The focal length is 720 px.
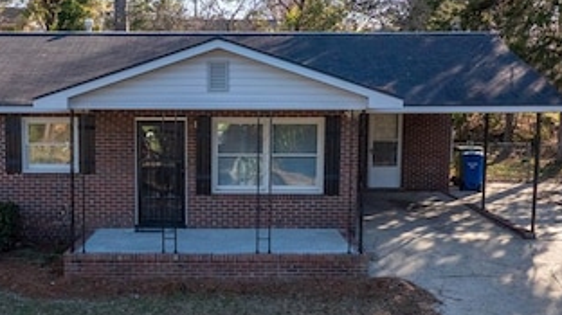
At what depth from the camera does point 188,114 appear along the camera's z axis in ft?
38.0

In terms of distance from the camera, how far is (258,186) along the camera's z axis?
460 inches

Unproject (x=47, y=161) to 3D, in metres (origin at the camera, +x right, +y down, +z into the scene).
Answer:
(-3.90, 0.06, 11.67)

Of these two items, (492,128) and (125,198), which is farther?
(492,128)

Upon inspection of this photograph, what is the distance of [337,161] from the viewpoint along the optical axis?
11.8 metres

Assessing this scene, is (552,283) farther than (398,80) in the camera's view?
No

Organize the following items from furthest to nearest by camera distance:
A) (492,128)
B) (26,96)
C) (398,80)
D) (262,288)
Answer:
(492,128)
(398,80)
(26,96)
(262,288)

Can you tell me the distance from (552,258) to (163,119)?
642cm

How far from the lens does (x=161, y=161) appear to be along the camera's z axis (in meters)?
11.8

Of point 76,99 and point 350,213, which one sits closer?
point 76,99

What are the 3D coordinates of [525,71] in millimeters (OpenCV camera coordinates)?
(4562, -1614, 14123)

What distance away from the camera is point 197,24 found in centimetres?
3400

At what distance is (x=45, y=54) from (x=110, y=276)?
5869mm

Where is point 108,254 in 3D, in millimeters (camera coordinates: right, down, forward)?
(-2400, 1356, 9767)

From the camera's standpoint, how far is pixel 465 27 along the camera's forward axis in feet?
67.9

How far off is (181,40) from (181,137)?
4183mm

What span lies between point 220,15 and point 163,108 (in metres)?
24.6

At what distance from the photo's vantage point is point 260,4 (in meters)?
34.9

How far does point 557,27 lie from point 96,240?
14.8m

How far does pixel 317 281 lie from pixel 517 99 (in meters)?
5.19

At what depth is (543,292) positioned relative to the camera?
966cm

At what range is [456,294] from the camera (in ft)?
31.1

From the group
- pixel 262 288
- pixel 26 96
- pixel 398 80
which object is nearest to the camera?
pixel 262 288
